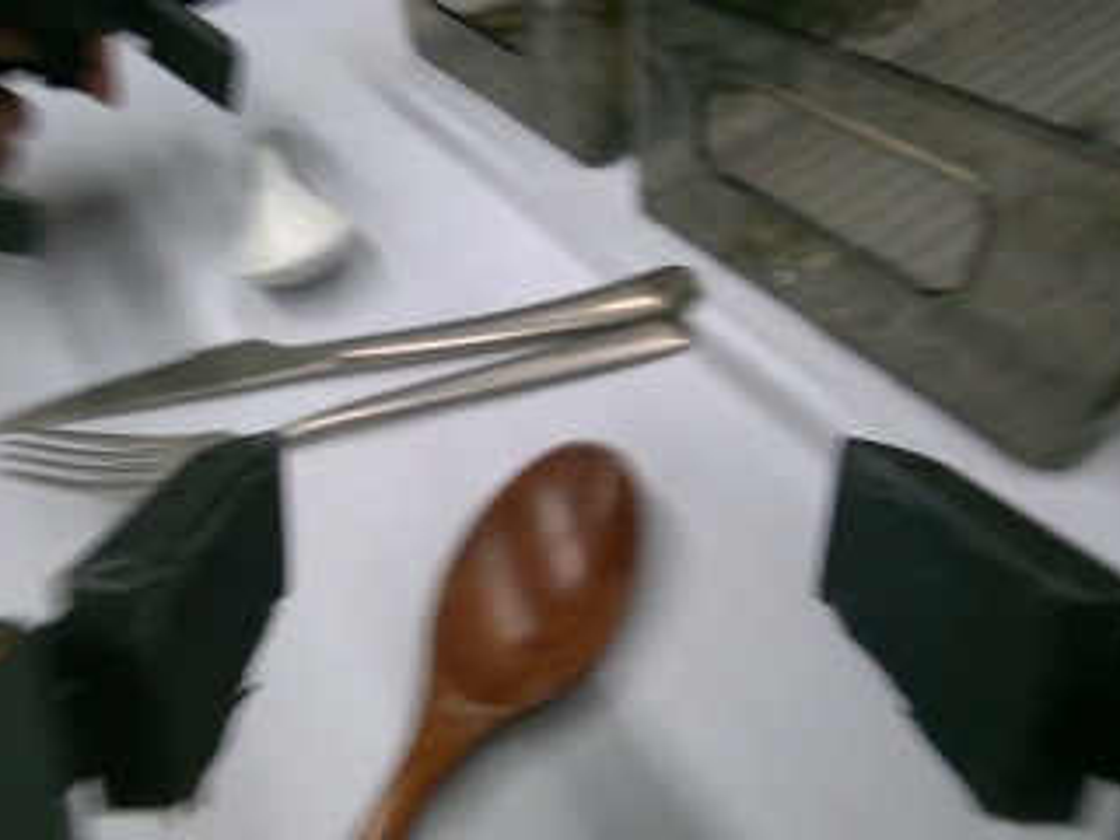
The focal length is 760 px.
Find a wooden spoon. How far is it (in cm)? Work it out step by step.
Position in the image: (537, 586)
Opposite edges: (437, 626), (575, 678)
Size in pixels = √((575 − 437)² + (678 − 626)²) = 147 px
True size ≈ 3.2 cm
Distance = focal length × true size ÷ size in pixels = 760 × 3.2 ÷ 147 = 16.5 cm
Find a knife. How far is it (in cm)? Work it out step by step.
Position in the image: (246, 365)
Opposite edges: (30, 406), (695, 289)
Size in pixels = √((695 − 30)² + (406 − 289)²) = 675 px
True size ≈ 21.7 cm
Distance = focal length × true size ÷ size in pixels = 760 × 21.7 ÷ 675 = 24.4 cm
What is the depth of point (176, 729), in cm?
6.5
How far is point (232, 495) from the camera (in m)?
0.080
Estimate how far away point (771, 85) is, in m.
0.179
